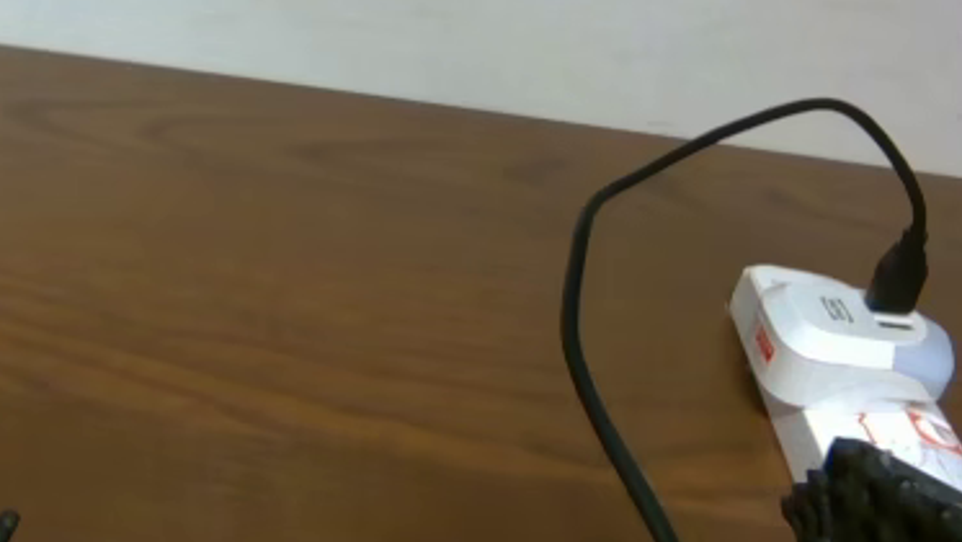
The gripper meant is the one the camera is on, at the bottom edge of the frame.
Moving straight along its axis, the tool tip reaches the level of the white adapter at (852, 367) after 19.5cm.
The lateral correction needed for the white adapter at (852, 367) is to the right.
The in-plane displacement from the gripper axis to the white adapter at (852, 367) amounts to 18.2cm right and 11.0cm down.
